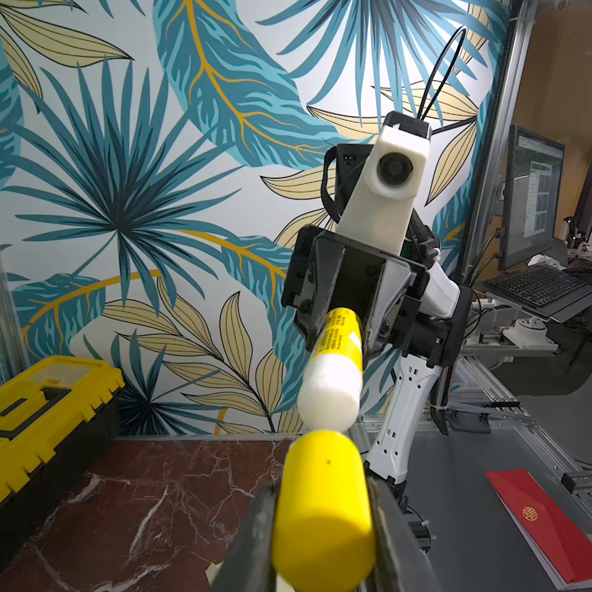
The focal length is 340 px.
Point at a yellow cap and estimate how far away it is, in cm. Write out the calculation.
Location: (324, 547)
Edges: (276, 513), (370, 513)
Apparent size = 370 - 276 = 94 px
True size ≈ 2.2 cm
Distance from the camera = focal length * true size / apparent size = 340 * 2.2 / 94 = 8.0 cm
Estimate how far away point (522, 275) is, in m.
0.847
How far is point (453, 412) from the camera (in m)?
0.955
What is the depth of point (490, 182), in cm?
73.1
